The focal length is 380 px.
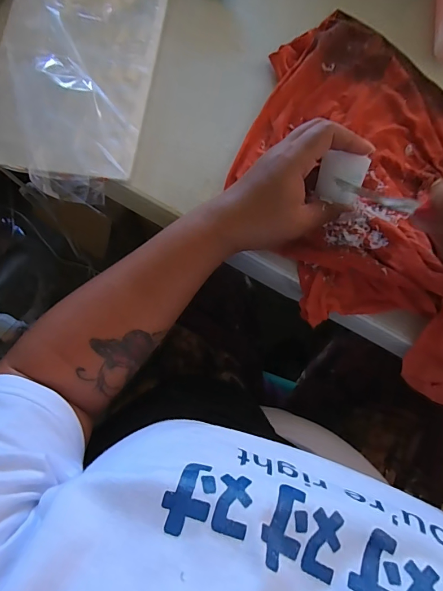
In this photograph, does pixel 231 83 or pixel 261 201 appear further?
pixel 231 83

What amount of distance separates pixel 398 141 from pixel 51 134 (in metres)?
0.325

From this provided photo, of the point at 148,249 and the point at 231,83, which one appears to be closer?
the point at 148,249

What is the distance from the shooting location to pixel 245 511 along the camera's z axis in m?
0.184

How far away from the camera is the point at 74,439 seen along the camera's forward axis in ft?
0.855

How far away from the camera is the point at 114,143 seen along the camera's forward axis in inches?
13.91

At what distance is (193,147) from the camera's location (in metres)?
0.369

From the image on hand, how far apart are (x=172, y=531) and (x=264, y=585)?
0.156 ft

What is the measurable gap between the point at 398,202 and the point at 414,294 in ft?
0.250

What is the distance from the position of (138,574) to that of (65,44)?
1.459ft

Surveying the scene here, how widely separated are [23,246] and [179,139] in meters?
0.911

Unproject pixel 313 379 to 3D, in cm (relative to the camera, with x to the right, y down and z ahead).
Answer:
(12.5, 11.6, 51.9)

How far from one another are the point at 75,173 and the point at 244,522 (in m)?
0.314

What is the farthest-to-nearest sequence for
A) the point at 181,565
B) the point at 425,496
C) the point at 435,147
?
the point at 425,496 > the point at 435,147 > the point at 181,565

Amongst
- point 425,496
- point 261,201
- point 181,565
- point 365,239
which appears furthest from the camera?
point 425,496

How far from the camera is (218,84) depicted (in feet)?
1.274

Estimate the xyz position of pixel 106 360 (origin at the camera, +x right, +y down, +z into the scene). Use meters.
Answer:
(-0.090, 0.051, 0.287)

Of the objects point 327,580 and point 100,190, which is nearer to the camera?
point 327,580

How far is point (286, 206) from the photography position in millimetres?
294

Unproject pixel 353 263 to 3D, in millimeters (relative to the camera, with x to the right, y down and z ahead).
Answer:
(110, -26, 321)

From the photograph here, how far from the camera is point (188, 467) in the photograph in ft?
0.646

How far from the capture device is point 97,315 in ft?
0.936

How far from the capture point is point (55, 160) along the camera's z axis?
1.116 feet
